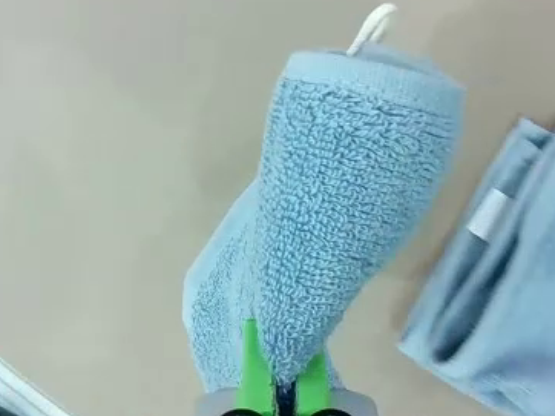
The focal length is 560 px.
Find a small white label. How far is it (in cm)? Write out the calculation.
Location: (488, 215)
Endpoints: (475, 236), (500, 192)
Apparent span = sqrt((500 - 475)^2 + (236 - 192)^2) = 51 px
Physical span: about 3.2 cm
Depth = focal length * physical span / apparent span = 560 * 3.2 / 51 = 35.1 cm
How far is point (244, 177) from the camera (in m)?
0.40
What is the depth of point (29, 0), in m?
0.45
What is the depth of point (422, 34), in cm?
34.6
